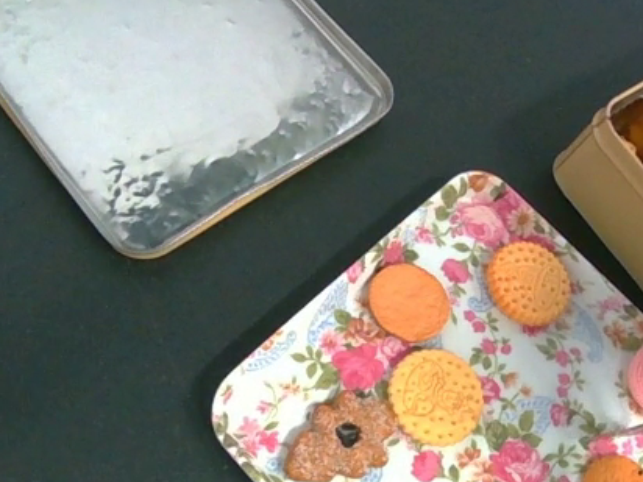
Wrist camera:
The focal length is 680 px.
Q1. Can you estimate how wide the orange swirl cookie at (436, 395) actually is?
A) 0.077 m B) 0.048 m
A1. B) 0.048 m

